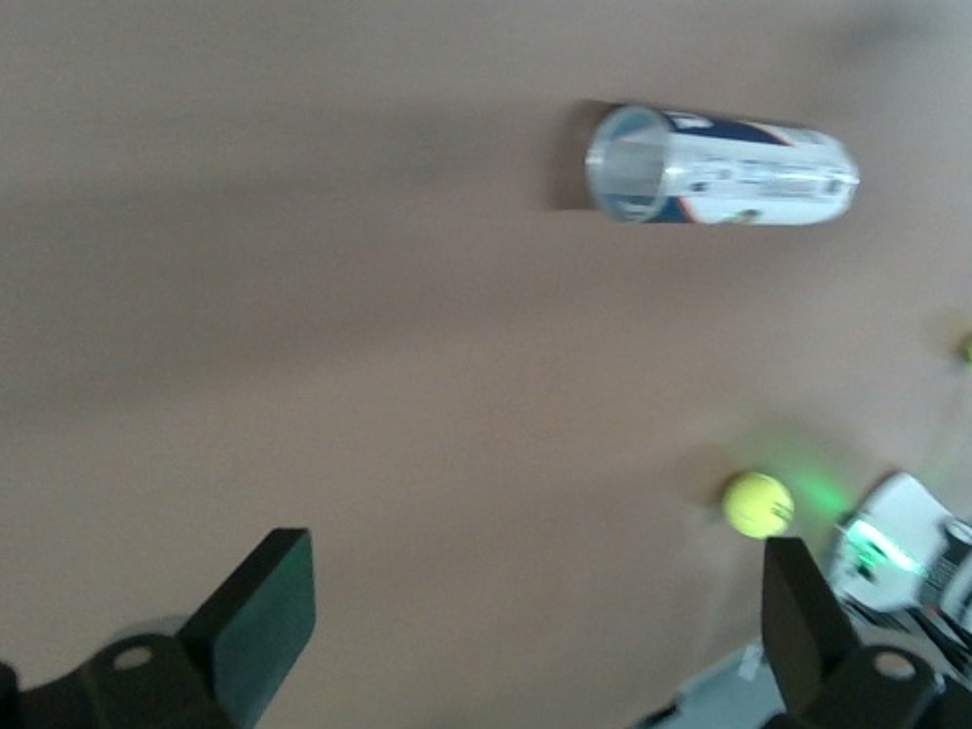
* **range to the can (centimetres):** 47.2
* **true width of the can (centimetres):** 7.0
